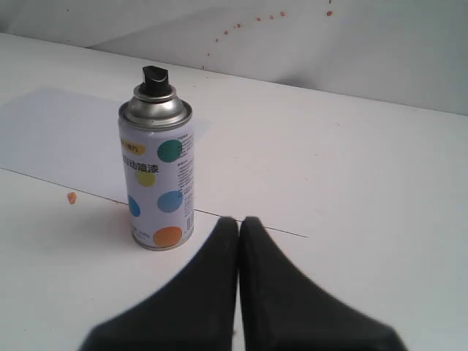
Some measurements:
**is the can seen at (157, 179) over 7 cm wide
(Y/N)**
N

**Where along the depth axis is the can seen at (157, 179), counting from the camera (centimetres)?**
29

